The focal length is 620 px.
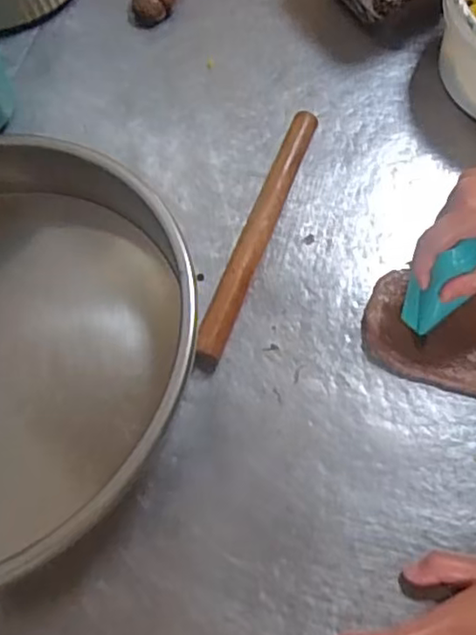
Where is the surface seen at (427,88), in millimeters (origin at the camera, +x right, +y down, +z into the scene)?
(200, -241, 606)

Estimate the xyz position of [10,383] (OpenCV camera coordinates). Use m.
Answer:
(-0.211, 0.055, 0.646)

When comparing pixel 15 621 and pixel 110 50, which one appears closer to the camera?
pixel 15 621

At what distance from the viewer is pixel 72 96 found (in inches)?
24.62

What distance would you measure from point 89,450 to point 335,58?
0.474 meters

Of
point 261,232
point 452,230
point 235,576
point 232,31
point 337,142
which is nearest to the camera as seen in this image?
point 452,230

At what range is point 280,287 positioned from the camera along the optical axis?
1.783ft

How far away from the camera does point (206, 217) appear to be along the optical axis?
57.0 centimetres

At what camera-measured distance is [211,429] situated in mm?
507

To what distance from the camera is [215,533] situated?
0.486 m

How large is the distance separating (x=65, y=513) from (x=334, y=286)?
1.085ft

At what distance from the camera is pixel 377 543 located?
0.475 metres

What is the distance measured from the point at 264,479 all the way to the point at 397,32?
1.575 ft

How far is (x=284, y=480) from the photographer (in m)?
0.495

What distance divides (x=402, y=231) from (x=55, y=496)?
51.0cm

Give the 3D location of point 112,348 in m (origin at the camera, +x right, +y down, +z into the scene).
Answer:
(-0.121, 0.024, 0.654)

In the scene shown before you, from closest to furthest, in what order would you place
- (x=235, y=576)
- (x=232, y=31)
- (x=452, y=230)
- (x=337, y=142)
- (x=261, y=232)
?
1. (x=452, y=230)
2. (x=235, y=576)
3. (x=261, y=232)
4. (x=337, y=142)
5. (x=232, y=31)

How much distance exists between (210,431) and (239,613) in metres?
0.118

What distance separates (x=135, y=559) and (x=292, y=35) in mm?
516

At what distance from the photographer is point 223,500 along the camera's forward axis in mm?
492

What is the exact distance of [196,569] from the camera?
1.570 ft

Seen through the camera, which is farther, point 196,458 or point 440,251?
point 196,458
